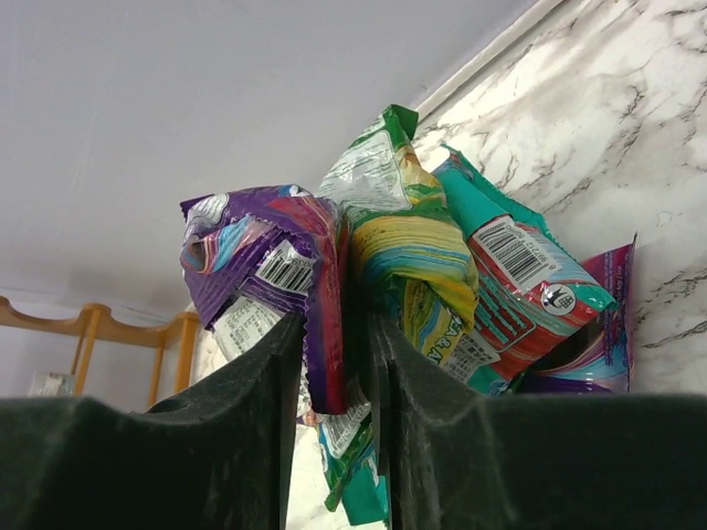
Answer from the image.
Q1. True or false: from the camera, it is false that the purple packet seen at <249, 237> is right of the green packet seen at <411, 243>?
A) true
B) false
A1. A)

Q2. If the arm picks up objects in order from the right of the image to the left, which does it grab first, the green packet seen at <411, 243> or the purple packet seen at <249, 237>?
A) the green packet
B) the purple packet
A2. A)

